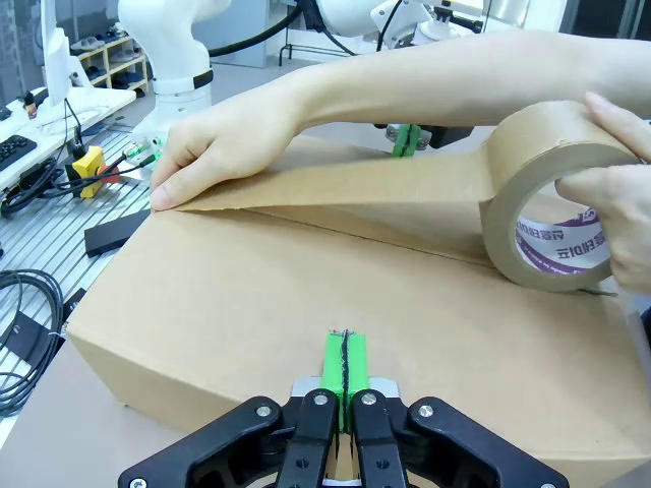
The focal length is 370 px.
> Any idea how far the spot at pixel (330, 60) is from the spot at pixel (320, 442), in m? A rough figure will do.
4.11 meters
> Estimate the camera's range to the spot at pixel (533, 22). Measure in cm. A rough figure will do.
288 centimeters
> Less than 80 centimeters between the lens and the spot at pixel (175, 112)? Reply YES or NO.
YES
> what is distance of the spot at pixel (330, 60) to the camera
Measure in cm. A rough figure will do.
361 centimeters
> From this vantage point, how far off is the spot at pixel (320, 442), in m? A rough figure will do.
0.08 meters
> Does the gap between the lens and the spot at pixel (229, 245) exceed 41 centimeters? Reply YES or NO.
NO
